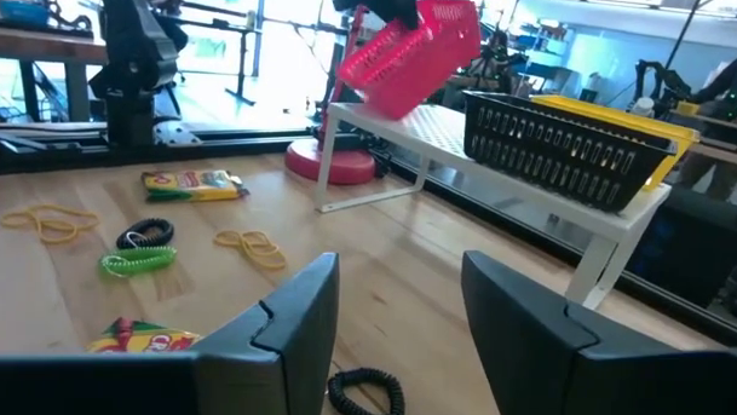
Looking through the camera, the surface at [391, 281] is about 40 centimeters away.
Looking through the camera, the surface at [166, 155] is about 55 centimeters away.
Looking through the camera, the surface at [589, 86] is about 370 centimeters away.
